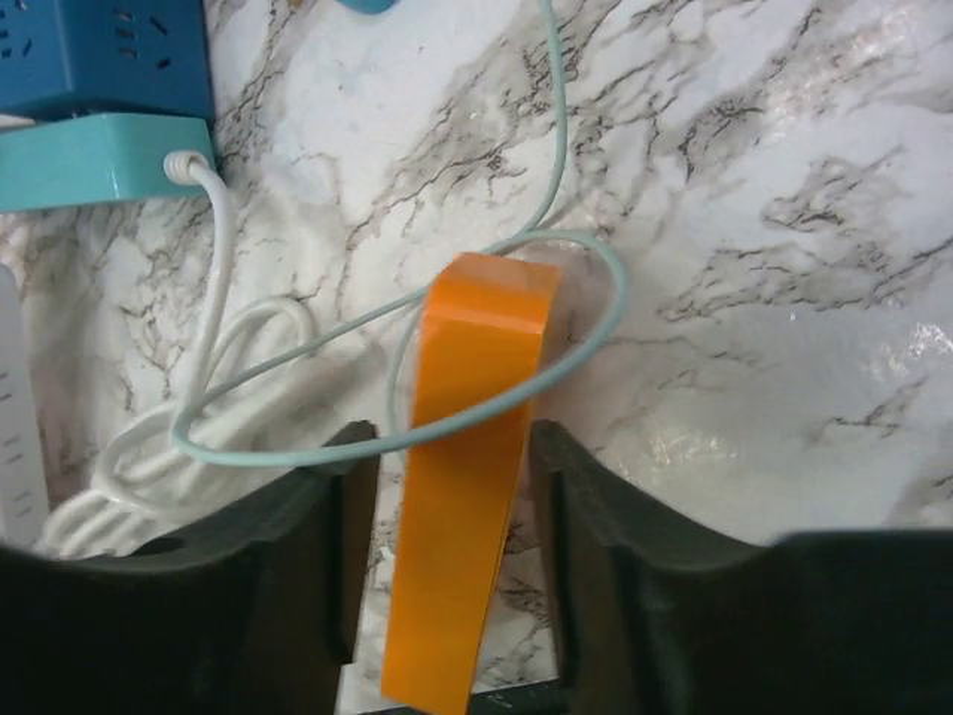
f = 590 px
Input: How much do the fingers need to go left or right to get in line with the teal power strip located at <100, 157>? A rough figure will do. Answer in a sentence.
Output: The horizontal offset in the image from the tool tip to the teal power strip located at <100, 157> is 14 cm to the left.
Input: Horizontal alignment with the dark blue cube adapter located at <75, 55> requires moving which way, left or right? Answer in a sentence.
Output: The dark blue cube adapter located at <75, 55> is positioned to the gripper's left.
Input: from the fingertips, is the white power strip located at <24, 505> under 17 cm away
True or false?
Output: false
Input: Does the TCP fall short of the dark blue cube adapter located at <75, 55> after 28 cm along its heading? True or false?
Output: false
